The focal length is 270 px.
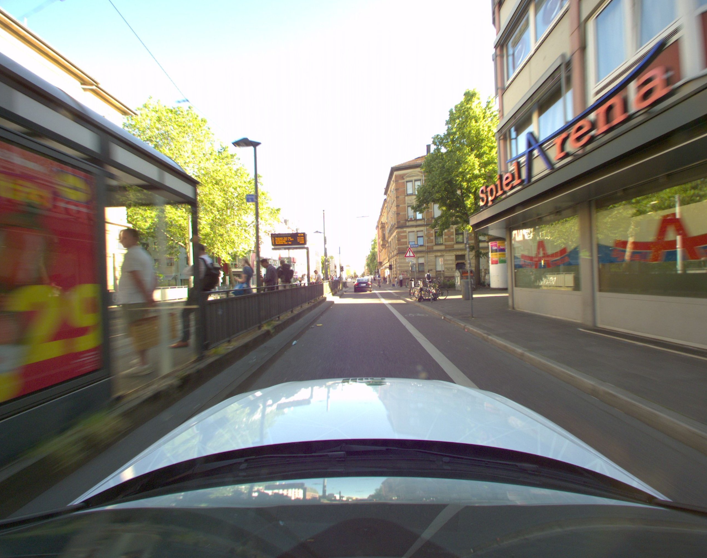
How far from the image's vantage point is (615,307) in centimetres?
564

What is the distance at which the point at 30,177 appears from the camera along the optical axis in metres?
1.95

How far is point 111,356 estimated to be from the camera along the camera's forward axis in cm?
252

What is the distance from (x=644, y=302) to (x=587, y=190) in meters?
2.44

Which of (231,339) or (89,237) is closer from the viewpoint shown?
(89,237)

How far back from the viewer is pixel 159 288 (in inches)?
142

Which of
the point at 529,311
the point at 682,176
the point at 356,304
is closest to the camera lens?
the point at 682,176

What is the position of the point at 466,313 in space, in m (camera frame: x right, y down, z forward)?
(3.97, 1.20, 9.31)

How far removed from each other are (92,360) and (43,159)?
1.58 metres

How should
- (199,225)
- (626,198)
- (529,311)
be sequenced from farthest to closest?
(529,311)
(626,198)
(199,225)

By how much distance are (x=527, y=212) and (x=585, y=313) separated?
2.94 metres

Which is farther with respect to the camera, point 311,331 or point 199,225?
point 311,331

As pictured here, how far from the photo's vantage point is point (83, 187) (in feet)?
7.60

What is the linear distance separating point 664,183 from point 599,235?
54.2 inches

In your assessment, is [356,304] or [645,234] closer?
[645,234]

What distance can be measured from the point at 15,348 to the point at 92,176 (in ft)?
4.78

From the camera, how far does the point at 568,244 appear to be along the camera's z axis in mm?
6895

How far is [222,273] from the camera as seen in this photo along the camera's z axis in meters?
5.09

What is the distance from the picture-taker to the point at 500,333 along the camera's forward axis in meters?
6.19

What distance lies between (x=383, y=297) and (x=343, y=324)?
38.5 feet

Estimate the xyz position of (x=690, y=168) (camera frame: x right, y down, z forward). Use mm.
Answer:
(5681, -1839, 4340)

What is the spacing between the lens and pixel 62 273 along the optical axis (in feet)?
7.06

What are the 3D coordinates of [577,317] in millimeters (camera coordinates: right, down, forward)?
(5709, 955, 6676)
